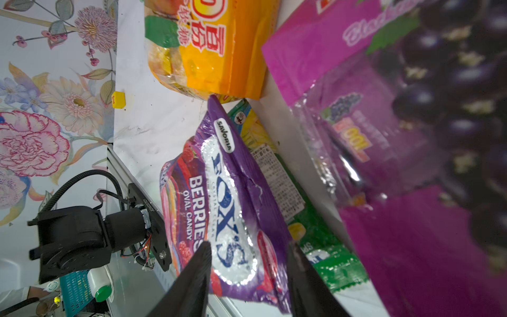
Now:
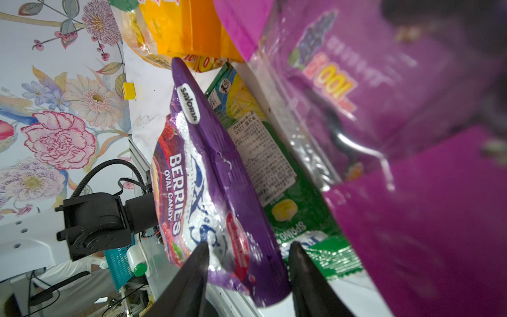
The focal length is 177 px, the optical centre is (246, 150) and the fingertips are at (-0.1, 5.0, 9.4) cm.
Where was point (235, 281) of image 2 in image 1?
[260, 292]
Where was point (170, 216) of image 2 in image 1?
[189, 235]
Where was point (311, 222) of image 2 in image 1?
[317, 243]
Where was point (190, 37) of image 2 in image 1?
[228, 83]
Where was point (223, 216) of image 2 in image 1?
[254, 234]
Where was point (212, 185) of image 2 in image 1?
[244, 206]
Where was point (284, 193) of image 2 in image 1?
[294, 217]
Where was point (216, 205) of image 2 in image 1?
[248, 225]
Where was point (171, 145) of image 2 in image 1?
[191, 167]
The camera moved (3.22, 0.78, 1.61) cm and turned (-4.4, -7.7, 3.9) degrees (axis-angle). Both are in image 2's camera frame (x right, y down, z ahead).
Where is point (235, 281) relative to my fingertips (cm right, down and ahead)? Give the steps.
Match in image 1: (260, 292)
Lens distortion: small
Corrected for the turn = (260, 292) rotated by (4.4, 7.7, -3.9) degrees = (292, 272)
Disparity in x = 292 - 235 = 57 px
Pixels from centre = 292 - 246 = 46 px
Depth = (focal length * move right - pixels from centre * move ahead) / disparity = (177 * 3.22 - 46 * 1.61) / 57 = (569.94 - 74.06) / 57 = 495.88 / 57 = 8.7 cm
Right of the camera: about -0.5 cm
Down from the camera: about 6.0 cm
From the fingertips = (right, down, depth) - fingertips = (-0.5, 6.0, 8.7) - (-0.1, 5.0, 9.4) = (-0.4, 1.0, -0.7) cm
Between the fingers? yes
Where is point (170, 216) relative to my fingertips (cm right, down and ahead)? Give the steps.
Match in image 1: (189, 235)
Lens distortion: small
Corrected for the turn = (189, 235) rotated by (4.4, 7.7, -3.9) degrees = (221, 219)
Disparity in x = 221 - 170 = 51 px
Pixels from centre = 221 - 246 = -25 px
Depth = (focal length * move right - pixels from centre * move ahead) / disparity = (177 * 3.22 - (-25) * 1.61) / 51 = (569.94 - (-40.25)) / 51 = 610.19 / 51 = 12.0 cm
Right of the camera: about -5.2 cm
Down from the camera: about 4.2 cm
From the fingertips = (right, down, depth) - fingertips = (-5.2, 4.2, 12.0) - (-0.1, 5.0, 9.4) = (-5.1, -0.8, 2.6) cm
Between the fingers? no
